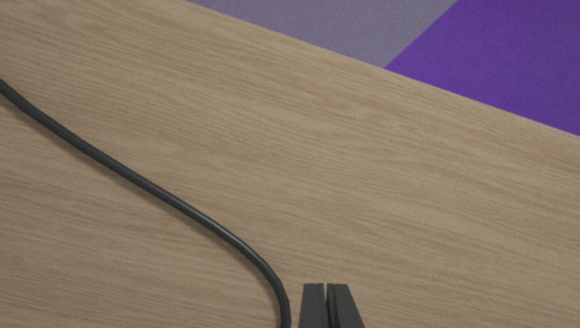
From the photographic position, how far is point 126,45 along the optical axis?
0.741 feet

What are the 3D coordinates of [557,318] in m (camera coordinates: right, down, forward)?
(0.192, 0.111, 0.256)

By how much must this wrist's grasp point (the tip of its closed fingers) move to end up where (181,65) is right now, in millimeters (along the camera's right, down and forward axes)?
(-81, -106, 115)

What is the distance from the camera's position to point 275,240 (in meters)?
0.225

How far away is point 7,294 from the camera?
0.193 meters

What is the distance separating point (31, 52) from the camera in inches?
8.44

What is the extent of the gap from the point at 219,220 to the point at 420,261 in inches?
5.42

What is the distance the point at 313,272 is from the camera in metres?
0.227

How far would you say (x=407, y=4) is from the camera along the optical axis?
0.692m

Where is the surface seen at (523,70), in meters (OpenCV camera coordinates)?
(0.880, -0.352, 1.344)

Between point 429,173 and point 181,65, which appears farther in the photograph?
point 429,173

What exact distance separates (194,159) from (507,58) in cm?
147.0

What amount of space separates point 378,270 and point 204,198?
0.403 feet

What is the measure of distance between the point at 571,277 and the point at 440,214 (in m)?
0.113

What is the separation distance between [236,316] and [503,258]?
0.191 meters

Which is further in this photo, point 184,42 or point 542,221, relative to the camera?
point 542,221

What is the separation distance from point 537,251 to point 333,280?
15.7 centimetres

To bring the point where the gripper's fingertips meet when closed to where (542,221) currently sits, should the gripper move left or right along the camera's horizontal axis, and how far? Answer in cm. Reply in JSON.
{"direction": "right", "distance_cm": 17.7}

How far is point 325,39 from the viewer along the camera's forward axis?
2.883 feet

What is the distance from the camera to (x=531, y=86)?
1339 mm

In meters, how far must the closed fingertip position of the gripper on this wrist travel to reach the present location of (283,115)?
0.145

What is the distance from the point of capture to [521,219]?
26.2cm

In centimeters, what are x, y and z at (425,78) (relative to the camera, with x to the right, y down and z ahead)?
(47.8, -30.2, 125.6)

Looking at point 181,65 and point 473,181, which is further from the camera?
point 473,181
